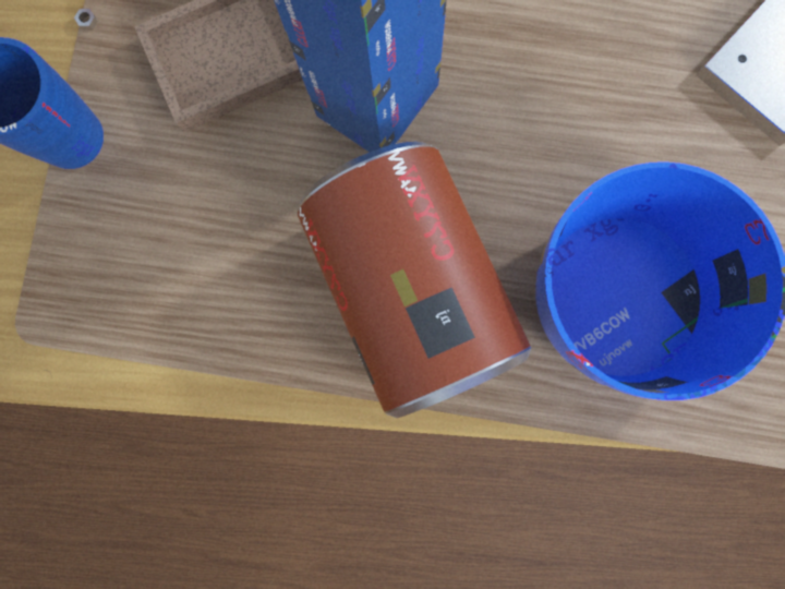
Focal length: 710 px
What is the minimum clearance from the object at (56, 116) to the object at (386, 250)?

approximately 118 mm

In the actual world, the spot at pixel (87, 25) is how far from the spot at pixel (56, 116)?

approximately 88 mm

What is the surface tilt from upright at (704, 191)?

approximately 3°

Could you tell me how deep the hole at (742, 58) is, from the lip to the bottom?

approximately 4 mm

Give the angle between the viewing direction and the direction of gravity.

approximately 7°

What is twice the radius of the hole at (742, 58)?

approximately 5 mm

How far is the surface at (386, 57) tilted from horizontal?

approximately 90°

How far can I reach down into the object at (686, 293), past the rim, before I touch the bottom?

approximately 66 mm

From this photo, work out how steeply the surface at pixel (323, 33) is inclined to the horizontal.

approximately 90°

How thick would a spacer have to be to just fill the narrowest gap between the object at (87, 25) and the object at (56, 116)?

approximately 43 mm

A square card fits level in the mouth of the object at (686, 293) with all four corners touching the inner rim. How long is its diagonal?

approximately 97 mm

